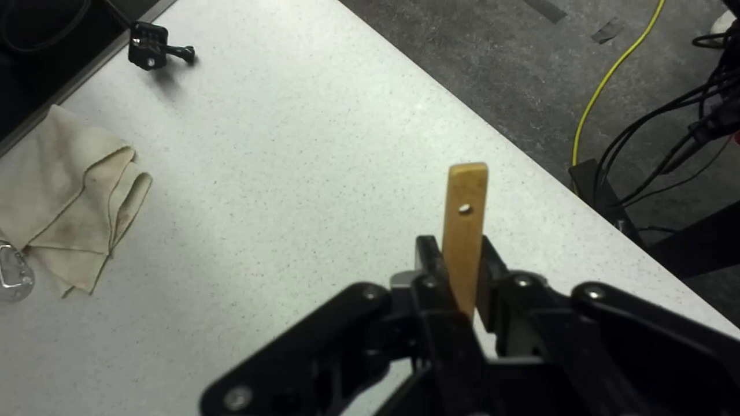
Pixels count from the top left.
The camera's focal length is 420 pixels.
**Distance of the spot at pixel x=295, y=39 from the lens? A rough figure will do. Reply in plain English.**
The camera is 44 cm from the spot at pixel x=295, y=39.

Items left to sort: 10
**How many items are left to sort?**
There are 10 items left to sort.

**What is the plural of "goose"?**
The plural of "goose" is "geese".

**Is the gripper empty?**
No, it is holding something.

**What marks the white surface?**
The white surface has fine speckles all over it.

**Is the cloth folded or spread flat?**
The cloth is loosely folded.

